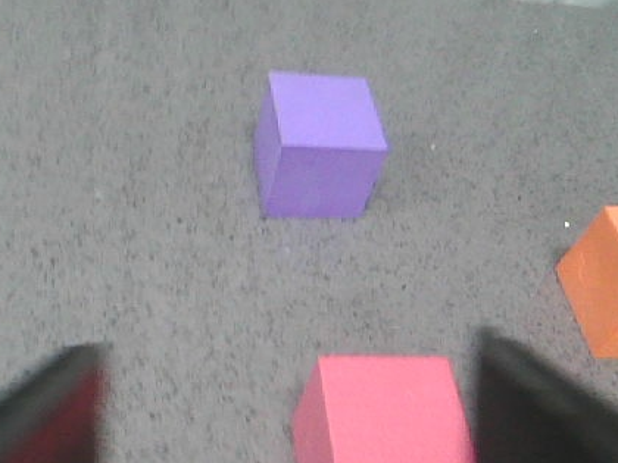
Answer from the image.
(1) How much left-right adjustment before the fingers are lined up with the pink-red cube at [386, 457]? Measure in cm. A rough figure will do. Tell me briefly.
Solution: About 4 cm to the right.
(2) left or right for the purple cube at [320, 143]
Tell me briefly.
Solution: Right, judging by the image.
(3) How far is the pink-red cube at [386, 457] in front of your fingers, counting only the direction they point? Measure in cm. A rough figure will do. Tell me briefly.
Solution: 13 cm forward.
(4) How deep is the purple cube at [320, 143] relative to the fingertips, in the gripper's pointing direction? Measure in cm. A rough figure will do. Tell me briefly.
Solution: 28 cm from the fingertips.
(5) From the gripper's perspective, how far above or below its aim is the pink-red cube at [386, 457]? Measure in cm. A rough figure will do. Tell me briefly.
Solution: Just 11 cm down.
